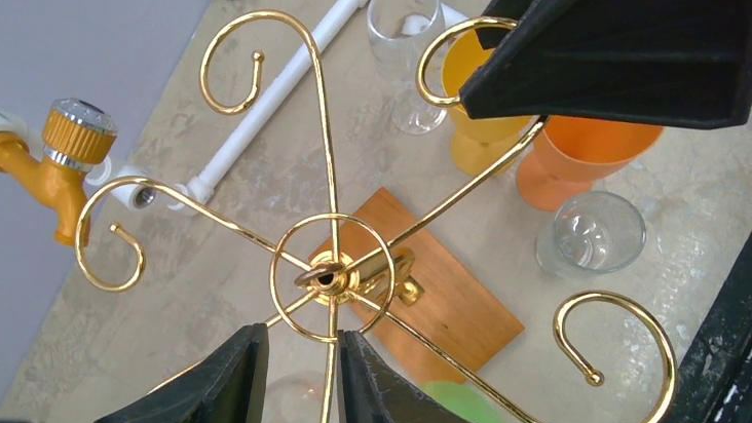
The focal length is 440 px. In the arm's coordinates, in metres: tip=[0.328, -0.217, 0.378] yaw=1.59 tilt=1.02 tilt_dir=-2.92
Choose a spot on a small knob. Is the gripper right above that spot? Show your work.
Small knob: at (78, 132)
Where the gripper would land: (412, 316)
Gap right in the picture ≈ -0.160 m
Gap up in the picture ≈ 0.107 m
Picture right, in the arm's axes = (cos(yaw), sin(yaw)) = (cos(1.59), sin(1.59)) = (-0.019, 1.000)
Picture up, in the arm's axes = (-sin(yaw), cos(yaw)) = (-1.000, -0.019)
Move = gap right * picture right + gap up * picture up = -0.160 * (-0.019, 1.000) + 0.107 * (-1.000, -0.019) = (-0.104, -0.162) m
Target = tip + move = (0.328, -0.217) + (-0.104, -0.162) = (0.224, -0.379) m
Distance to move = sqrt((-0.104)^2 + (-0.162)^2) = 0.193 m
Lined up (within 0.02 m)? 0.193 >= 0.02, so no
